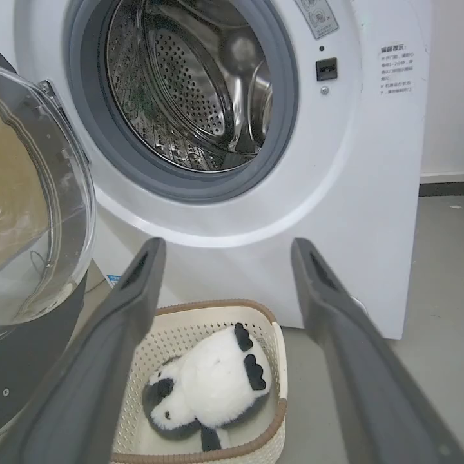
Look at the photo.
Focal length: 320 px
What would a ruler say the black-and-white plush penguin is, lengthwise? Round it. -> I'd say 0.21 meters.
Before I do anything, I need to know how wide the black-and-white plush penguin is. Round it. -> Around 0.13 meters, I'd say.
What's the range from the camera to the cream perforated basket? Round it. -> The depth is 0.58 meters.
How far does the cream perforated basket at (187,323) sit from the black-and-white plush penguin at (207,387)? Round it. -> It comes to 0.13 meters.
Find the distance between the black-and-white plush penguin and the camera. Round it. -> 0.47 meters from the camera.
